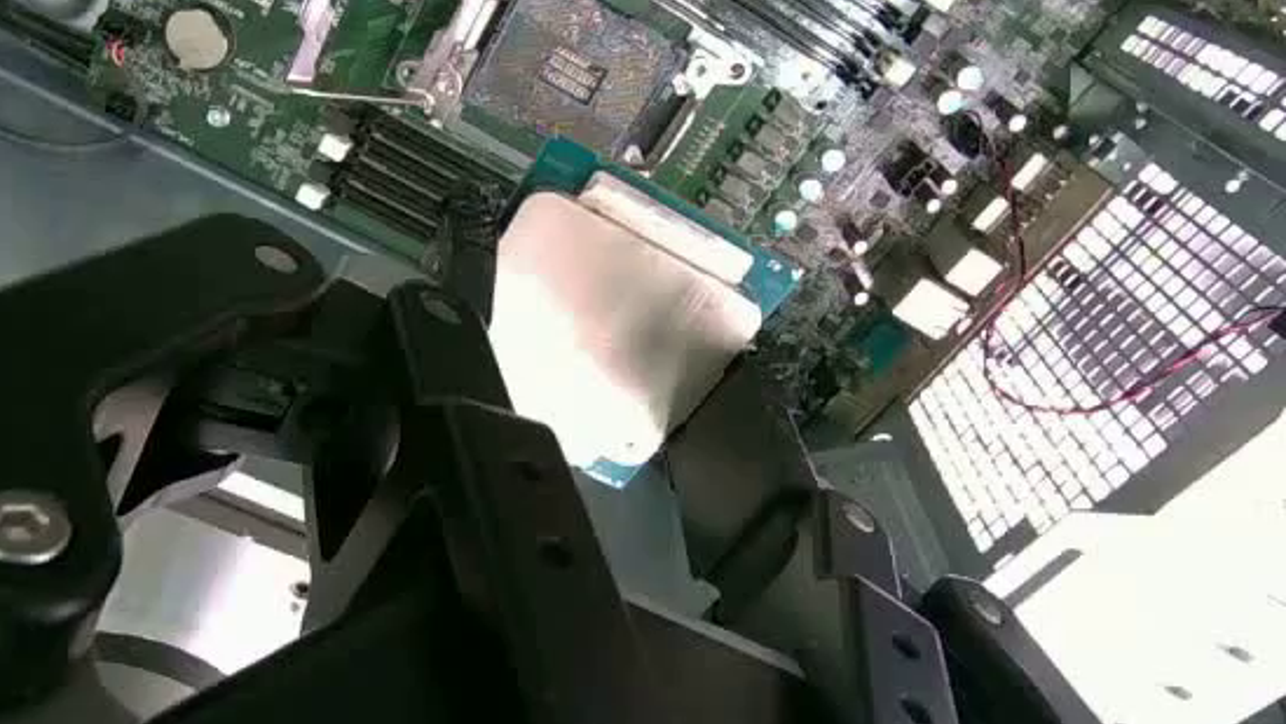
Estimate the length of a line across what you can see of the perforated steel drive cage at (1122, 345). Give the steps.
Real size ≈ 11.1 cm
Edges: (956, 508), (1242, 230)
Size in the image = √((1242 − 956)² + (508 − 230)²) = 399 px
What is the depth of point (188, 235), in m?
0.099
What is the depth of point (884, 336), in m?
0.360
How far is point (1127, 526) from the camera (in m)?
0.229
